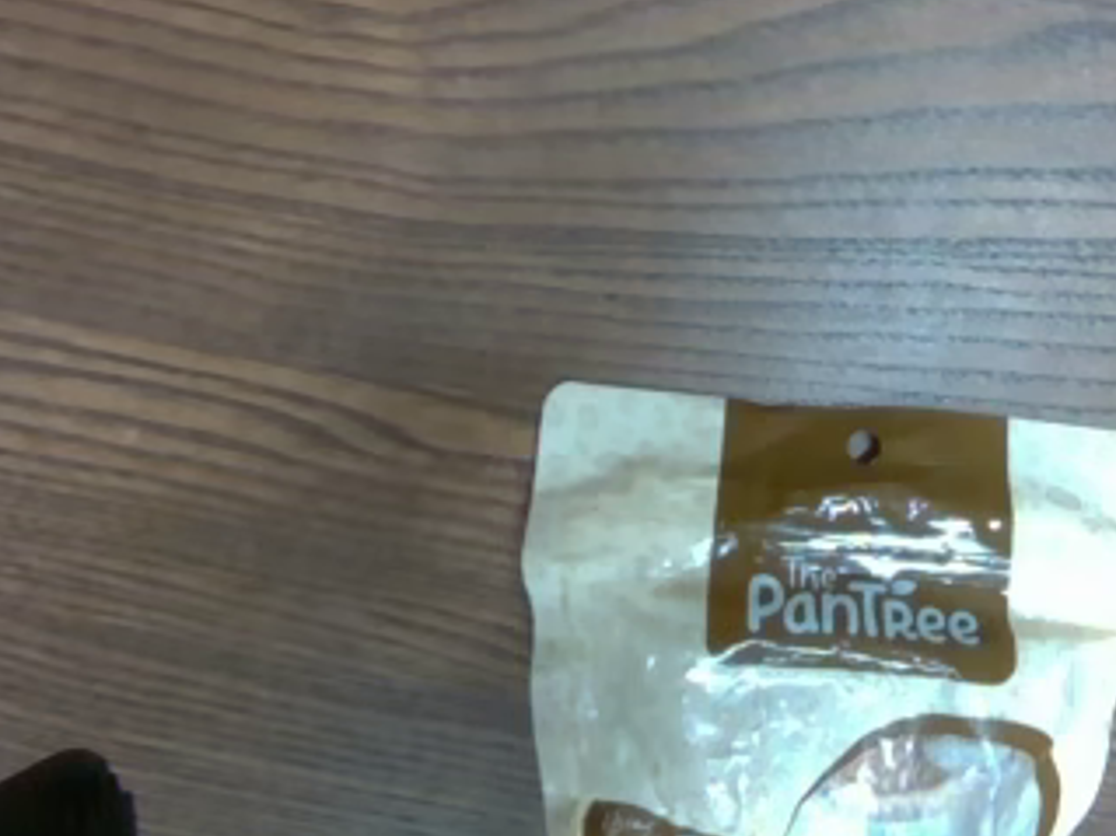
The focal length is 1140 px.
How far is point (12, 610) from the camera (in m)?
0.277
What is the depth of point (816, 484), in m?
0.269
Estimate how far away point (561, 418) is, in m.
0.275
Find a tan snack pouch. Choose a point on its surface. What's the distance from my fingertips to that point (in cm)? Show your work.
Where the fingertips would meet: pixel (703, 818), depth ≈ 9.5 cm
Tan snack pouch: pixel (862, 589), depth ≈ 26.0 cm
Ahead = object depth - fingertip depth = 26.0 - 9.5 = 16.5 cm
Right of the fingertips ≈ 3.5 cm
Down from the fingertips ≈ 0.6 cm
Straight-line distance = √(ahead² + right² + down²) = √(16.5² + 3.5² + 0.6²) = 16.9 cm
